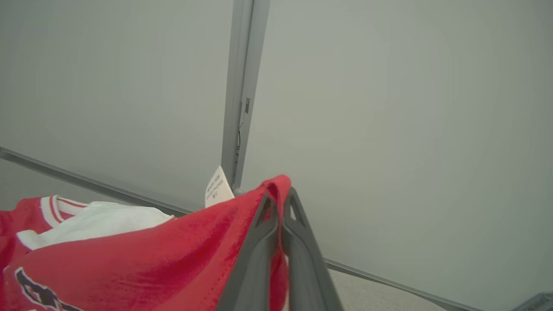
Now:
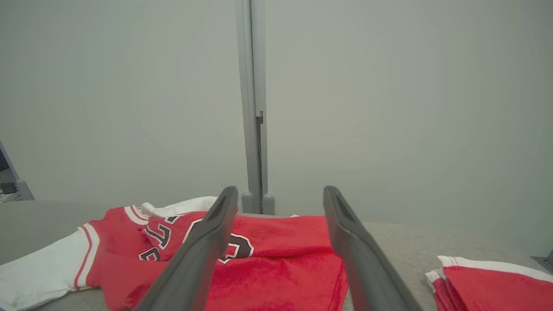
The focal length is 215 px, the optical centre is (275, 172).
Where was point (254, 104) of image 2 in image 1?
[241, 90]
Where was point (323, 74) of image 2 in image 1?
[332, 77]
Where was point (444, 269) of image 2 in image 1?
out of view
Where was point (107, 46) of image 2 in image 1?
out of view
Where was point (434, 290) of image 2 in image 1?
out of view
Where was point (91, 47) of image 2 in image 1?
out of view
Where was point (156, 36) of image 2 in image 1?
out of view
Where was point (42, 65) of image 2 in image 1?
out of view
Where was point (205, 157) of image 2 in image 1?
[176, 132]
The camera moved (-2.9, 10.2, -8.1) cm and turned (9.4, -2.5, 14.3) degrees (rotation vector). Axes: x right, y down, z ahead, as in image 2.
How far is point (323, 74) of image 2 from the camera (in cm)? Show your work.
Same point in image 1: (332, 77)
Lens distortion: small
With the camera's turn undone = (332, 77) rotated by (-9.4, 2.5, -14.3) degrees = (318, 104)
Shift in y = 104 − 74 = 30 px
Pixels from centre = 104 − 172 = -68 px
Depth = (focal length × move down − pixels from centre × move ahead) / shift = (215 × 10.2 − (-68) × (-8.1)) / 30 = (2193 − 550.8) / 30 = 1642.2 / 30 = 54.7 cm
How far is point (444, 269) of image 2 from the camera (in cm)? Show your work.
Same point in image 1: out of view, so can't triangulate
Depth ≈ 22.2 cm
